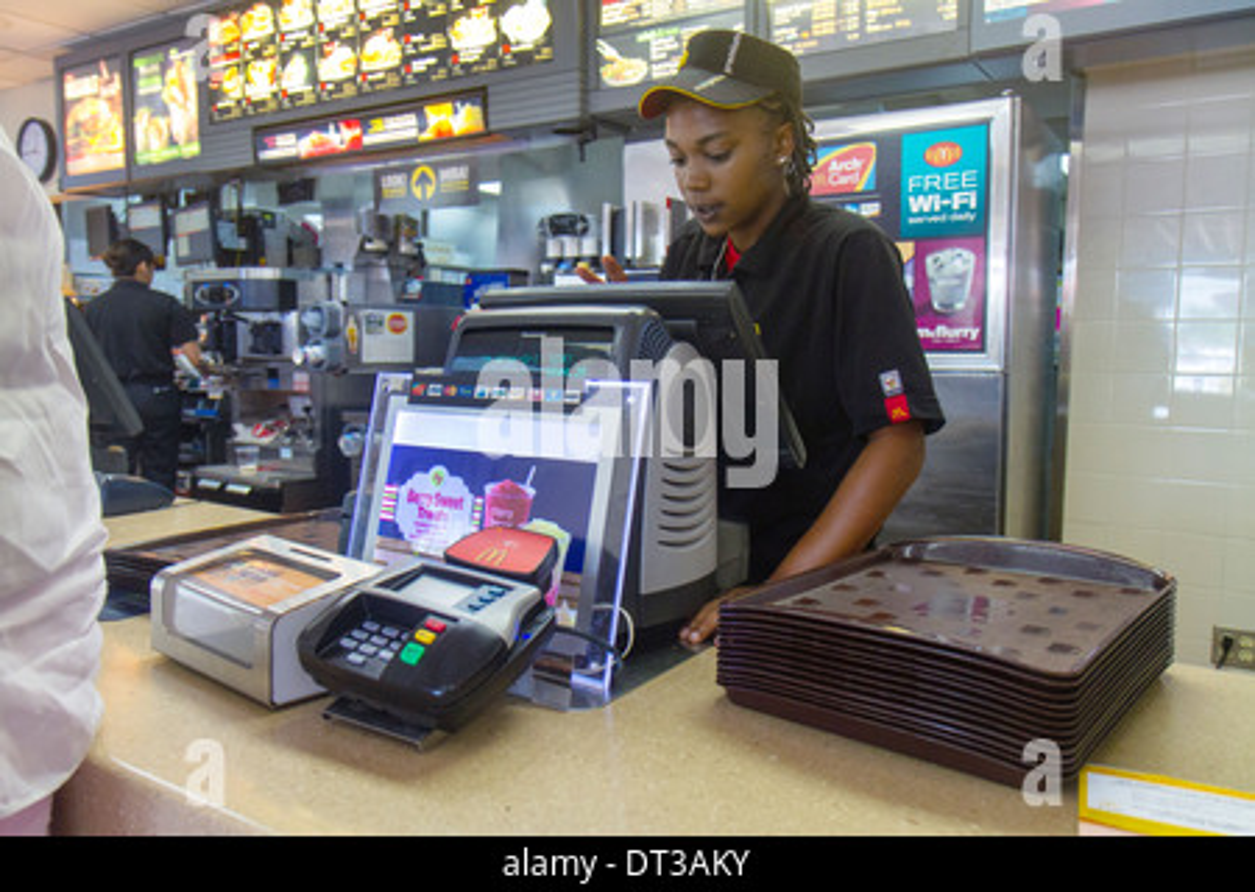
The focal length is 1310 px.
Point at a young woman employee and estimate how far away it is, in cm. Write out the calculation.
Pixel: (793, 305)
Edges: (720, 32), (860, 550)
Size in the image = √((860 - 720)² + (550 - 32)²) = 537 px
Real size ≈ 70.1 cm
Distance from the camera = focal length × real size / size in the image = 1310 × 70.1 / 537 = 171.0 cm
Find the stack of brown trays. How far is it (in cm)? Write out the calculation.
Pixel: (957, 650)
Edges: (723, 656), (1169, 645)
Size in the image = √((1169 - 723)² + (656 - 645)²) = 446 px
Real size ≈ 41.2 cm
Distance from the camera = focal length × real size / size in the image = 1310 × 41.2 / 446 = 121.0 cm
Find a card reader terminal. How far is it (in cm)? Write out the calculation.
Pixel: (425, 648)
Edges: (310, 673), (553, 614)
Size in the image = √((553 - 310)² + (673 - 614)²) = 250 px
Real size ≈ 22.8 cm
Distance from the camera = focal length × real size / size in the image = 1310 × 22.8 / 250 = 119.5 cm
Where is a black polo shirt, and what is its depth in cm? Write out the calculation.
Pixel: (821, 352)
Edges: (782, 558), (818, 204)
Size in the image = √((818 - 782)² + (558 - 204)²) = 356 px
Real size ≈ 46.9 cm
Distance from the camera = focal length × real size / size in the image = 1310 × 46.9 / 356 = 172.6 cm
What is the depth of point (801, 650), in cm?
122.6
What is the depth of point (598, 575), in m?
1.319
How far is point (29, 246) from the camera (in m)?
1.118
